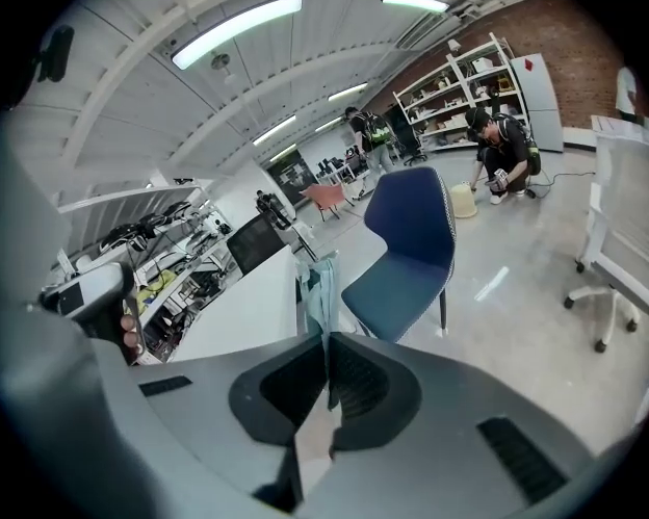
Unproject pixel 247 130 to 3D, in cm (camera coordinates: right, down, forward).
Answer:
(-191.3, -312.9, 295.9)

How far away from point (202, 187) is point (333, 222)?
94.14 inches

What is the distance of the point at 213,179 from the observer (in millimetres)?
3693

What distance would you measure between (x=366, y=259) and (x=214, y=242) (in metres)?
1.76

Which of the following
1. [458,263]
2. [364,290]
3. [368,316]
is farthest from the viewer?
[458,263]

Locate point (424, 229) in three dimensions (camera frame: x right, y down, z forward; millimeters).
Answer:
(374, -112, 520)

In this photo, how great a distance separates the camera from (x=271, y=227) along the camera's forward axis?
125.6cm

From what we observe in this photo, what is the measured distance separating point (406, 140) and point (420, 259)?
4445 millimetres

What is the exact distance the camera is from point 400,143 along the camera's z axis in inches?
133.69

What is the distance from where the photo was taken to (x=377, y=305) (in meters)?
0.63

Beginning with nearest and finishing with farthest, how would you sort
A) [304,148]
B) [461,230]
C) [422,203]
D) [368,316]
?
[422,203]
[368,316]
[461,230]
[304,148]

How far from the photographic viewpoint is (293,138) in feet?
14.46

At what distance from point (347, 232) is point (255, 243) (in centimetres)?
153.1

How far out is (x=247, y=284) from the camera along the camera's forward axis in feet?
2.29

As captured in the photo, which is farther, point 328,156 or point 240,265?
point 328,156

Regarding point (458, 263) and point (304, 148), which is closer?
point (458, 263)

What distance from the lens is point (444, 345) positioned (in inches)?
25.63

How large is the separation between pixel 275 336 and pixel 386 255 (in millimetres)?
698

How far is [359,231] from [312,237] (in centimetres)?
107.6

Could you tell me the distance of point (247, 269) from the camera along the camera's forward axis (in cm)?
131.9

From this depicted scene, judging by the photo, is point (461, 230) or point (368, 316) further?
point (461, 230)

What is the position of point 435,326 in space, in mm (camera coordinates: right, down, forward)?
(639, 391, 760)

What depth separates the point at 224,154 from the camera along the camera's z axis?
3.32m
